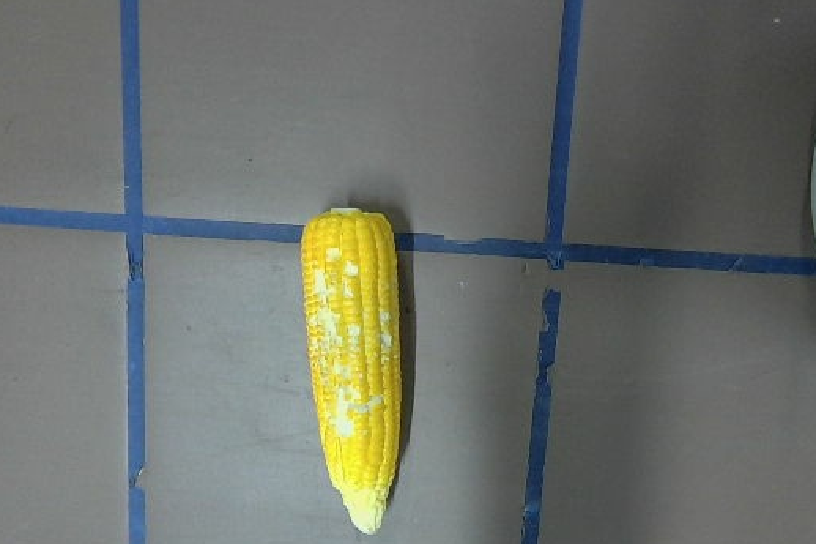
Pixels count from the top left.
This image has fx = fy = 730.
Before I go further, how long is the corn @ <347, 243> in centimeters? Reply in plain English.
Best guess, 18 cm.
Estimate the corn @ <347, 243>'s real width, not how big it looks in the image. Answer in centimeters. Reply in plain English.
The corn @ <347, 243>: about 5 cm.
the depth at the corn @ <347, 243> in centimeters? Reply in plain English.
Somewhere near 37 cm.
